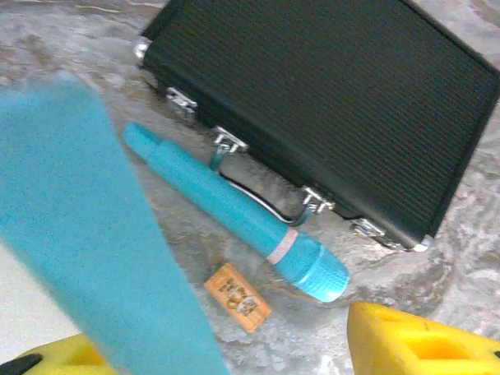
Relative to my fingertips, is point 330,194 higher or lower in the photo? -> Point 330,194 is higher in the photo.
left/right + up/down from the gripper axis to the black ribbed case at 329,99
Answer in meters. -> You'd move 0.055m right and 0.032m up.
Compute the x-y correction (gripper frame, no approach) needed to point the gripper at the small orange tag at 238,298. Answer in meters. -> It's 0.024m left and 0.129m down.
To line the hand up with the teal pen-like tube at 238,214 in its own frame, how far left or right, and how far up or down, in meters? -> You'd move 0.023m left and 0.057m down.
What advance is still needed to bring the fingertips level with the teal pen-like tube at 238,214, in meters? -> Around 0.172m forward.
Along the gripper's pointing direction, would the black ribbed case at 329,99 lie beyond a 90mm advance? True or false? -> true
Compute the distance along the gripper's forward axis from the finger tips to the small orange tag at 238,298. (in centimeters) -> 14.9cm ahead.
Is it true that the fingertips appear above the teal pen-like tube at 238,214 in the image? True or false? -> False.
